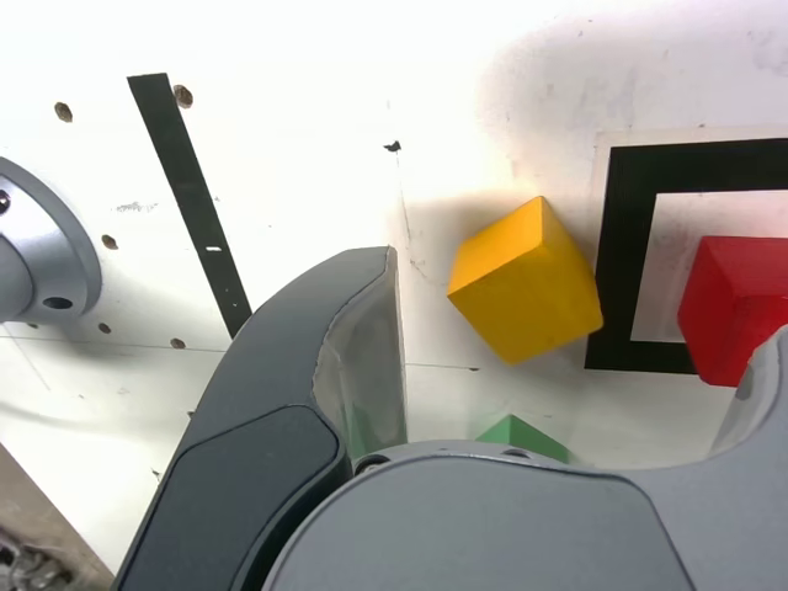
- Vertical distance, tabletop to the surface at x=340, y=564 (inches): 6
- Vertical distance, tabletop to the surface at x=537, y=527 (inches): 6
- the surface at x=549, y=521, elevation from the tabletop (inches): 6
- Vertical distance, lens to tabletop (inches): 7
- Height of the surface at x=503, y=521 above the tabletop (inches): 6
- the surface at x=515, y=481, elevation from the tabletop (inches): 6
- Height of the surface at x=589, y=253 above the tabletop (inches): 0
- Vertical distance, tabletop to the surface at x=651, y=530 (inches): 6
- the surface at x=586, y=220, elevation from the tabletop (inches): 0
